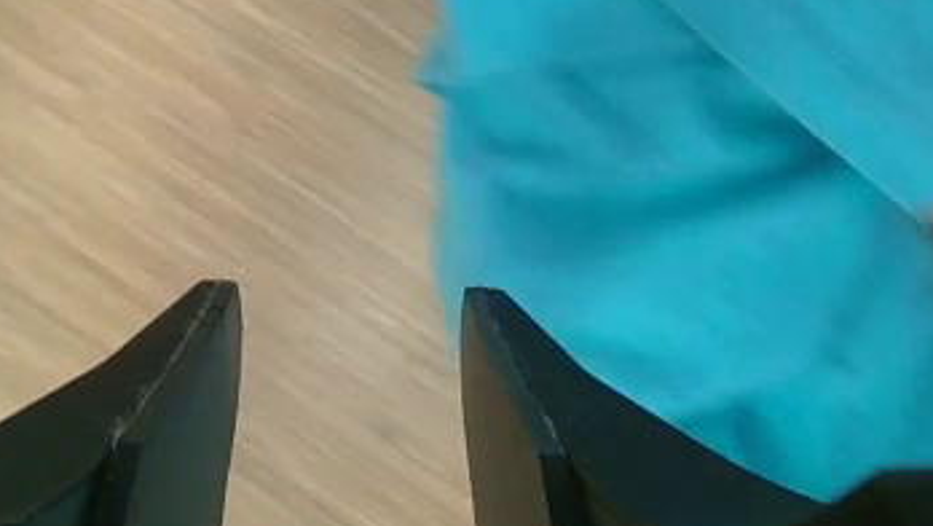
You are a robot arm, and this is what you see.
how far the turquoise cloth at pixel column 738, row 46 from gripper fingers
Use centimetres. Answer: The turquoise cloth is 12.3 centimeters away.
